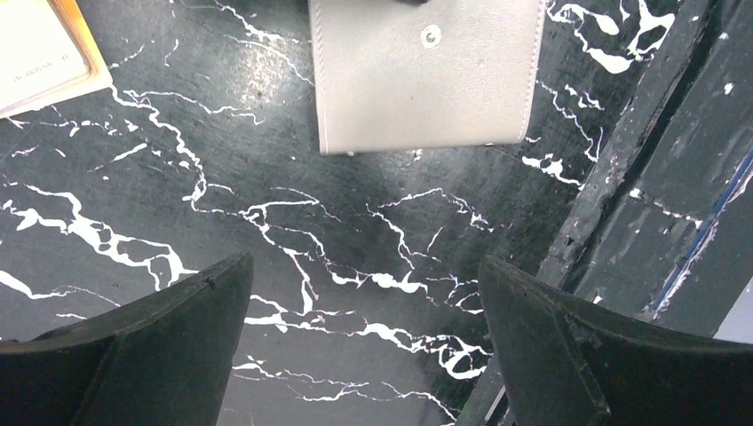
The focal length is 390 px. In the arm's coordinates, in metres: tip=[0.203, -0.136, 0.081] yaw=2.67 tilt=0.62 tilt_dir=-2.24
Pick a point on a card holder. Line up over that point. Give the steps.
Card holder: pixel (424, 67)
Going straight down, the gripper lands at: (347, 217)
Offset right in the image ≈ 0.035 m
Offset up in the image ≈ 0.077 m
Image right, in the arm's axes = (cos(yaw), sin(yaw)) = (cos(2.67), sin(2.67)) = (-0.891, 0.454)
Image up, in the arm's axes = (-sin(yaw), cos(yaw)) = (-0.454, -0.891)
Move = offset right * image right + offset up * image up = 0.035 * (-0.891, 0.454) + 0.077 * (-0.454, -0.891) = (-0.066, -0.053) m
Target = tip + move = (0.203, -0.136) + (-0.066, -0.053) = (0.137, -0.189) m
Distance to move = sqrt((-0.066)^2 + (-0.053)^2) = 0.085 m
Lined up to begin with (within 0.02 m)? 0.085 >= 0.02, so no
